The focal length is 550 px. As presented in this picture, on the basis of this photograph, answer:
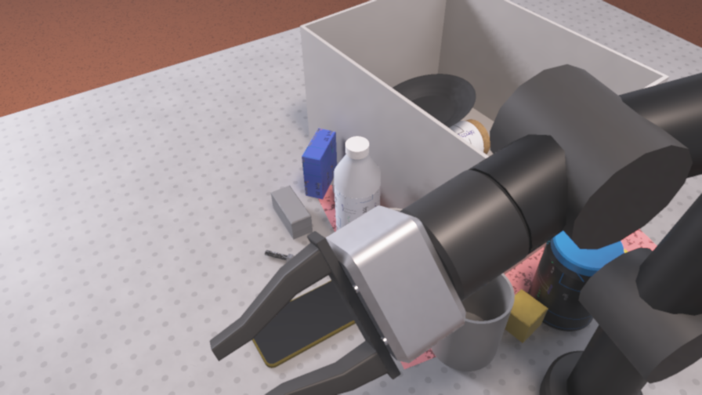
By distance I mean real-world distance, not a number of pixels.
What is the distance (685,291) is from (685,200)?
49.5 cm

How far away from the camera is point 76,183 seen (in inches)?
34.94

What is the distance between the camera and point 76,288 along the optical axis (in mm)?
742

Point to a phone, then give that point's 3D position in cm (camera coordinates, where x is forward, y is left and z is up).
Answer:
(303, 325), at (68.7, 6.0, -16.2)

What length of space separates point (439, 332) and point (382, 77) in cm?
72.9

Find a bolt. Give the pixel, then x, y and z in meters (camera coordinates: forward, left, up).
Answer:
[279, 255], at (0.765, 0.101, -0.082)

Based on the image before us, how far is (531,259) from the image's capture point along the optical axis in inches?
30.19

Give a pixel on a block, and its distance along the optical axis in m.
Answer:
[525, 316], 0.657 m

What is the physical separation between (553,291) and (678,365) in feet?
0.61

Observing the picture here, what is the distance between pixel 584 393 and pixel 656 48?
2.932 ft

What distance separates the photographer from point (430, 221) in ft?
0.97

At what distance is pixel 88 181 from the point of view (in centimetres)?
89.1

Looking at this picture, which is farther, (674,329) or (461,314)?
(674,329)

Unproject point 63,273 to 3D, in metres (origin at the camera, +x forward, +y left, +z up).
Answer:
(0.759, 0.400, -0.106)

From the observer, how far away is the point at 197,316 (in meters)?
0.71

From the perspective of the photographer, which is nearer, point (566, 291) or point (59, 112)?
point (566, 291)

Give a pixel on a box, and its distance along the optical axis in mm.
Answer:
(320, 163), 800 mm

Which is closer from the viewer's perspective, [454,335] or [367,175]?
[454,335]

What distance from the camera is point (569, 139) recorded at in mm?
309

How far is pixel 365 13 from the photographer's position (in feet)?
2.80

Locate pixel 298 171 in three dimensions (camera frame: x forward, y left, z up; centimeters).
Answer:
(90.2, 8.8, 4.3)
